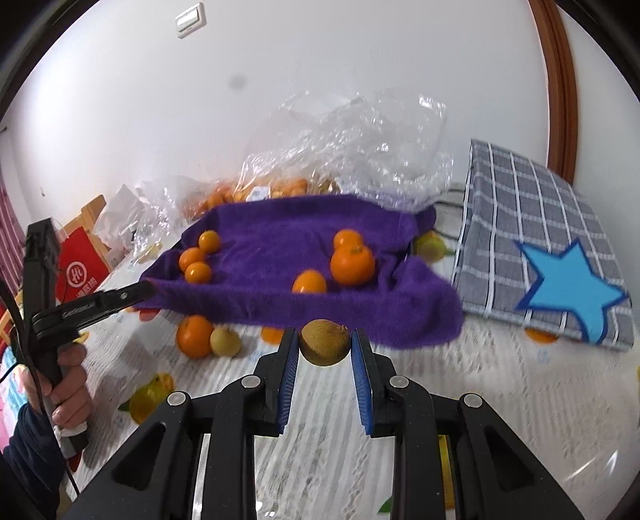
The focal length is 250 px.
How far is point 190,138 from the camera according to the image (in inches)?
19.95

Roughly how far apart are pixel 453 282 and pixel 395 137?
0.23 meters

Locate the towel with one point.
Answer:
[288,248]

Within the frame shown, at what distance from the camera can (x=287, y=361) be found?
90mm

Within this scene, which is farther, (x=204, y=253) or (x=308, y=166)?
(x=308, y=166)

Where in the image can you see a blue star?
(552, 256)

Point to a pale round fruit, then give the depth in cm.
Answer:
(225, 341), 19.5 cm

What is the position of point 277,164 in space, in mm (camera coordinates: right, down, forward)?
(-96, -215, 452)

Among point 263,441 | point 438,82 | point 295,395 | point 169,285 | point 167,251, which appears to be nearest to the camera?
point 263,441

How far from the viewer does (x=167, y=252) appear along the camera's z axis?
1.013ft

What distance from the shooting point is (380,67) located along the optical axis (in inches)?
13.59

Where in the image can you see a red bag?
(80,268)

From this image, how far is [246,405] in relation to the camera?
0.215 feet

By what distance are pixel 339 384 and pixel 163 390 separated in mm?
163

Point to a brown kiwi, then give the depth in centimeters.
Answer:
(325, 341), 11.0 centimeters

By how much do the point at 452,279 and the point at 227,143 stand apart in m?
0.56

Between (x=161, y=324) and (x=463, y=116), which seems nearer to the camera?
(x=161, y=324)

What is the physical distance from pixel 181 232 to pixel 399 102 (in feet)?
1.47

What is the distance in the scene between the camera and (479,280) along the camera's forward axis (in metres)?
0.19

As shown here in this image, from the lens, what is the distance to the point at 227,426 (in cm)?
5.4

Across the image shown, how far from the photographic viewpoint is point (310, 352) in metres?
0.11

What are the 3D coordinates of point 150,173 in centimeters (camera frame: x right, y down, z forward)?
(-55.8, -31.6, 59.3)
